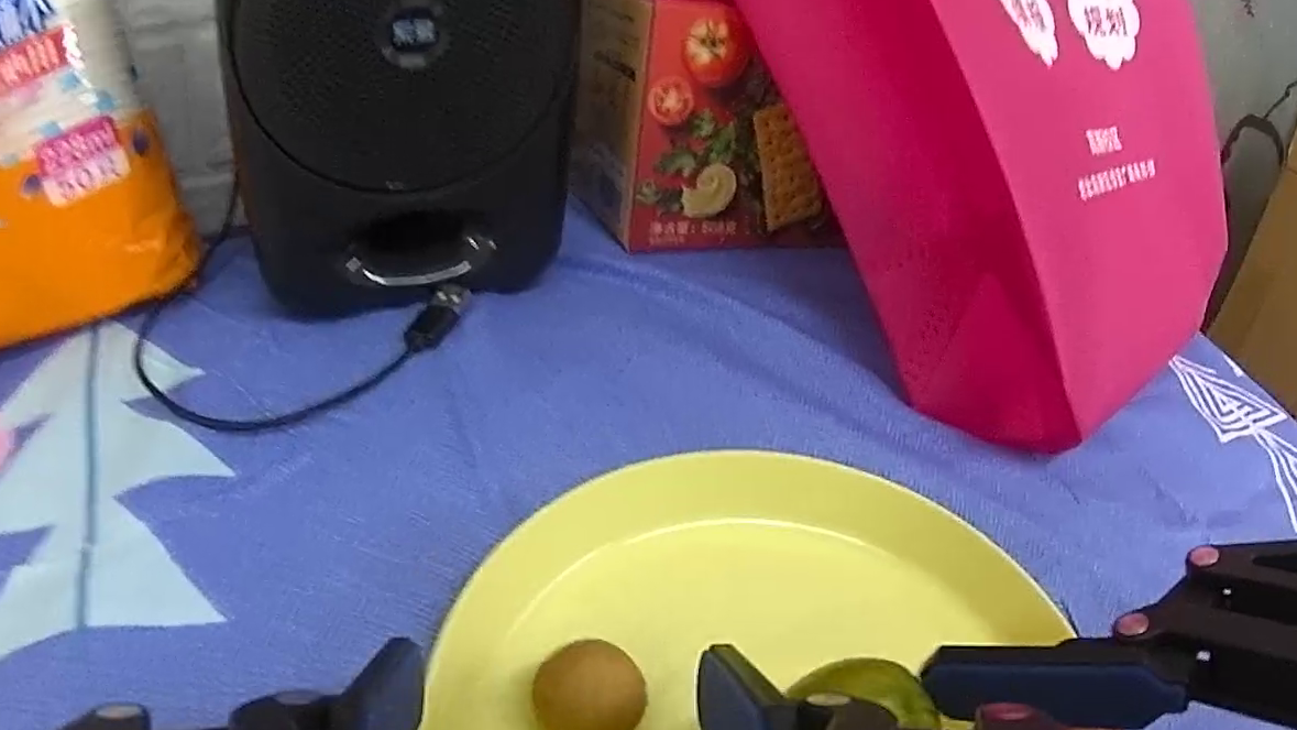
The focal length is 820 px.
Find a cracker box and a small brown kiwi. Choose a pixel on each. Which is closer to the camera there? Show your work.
Cracker box: at (693, 121), depth ≈ 31.6 cm
Small brown kiwi: at (589, 690), depth ≈ 17.8 cm
Depths: 17.8 < 31.6
Closer to the camera: small brown kiwi
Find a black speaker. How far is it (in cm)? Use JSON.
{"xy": [402, 22], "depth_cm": 23.8}
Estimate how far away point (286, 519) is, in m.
0.23
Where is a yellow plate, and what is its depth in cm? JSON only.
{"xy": [748, 529], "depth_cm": 24.3}
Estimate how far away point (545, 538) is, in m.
0.22
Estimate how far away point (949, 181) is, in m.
0.24
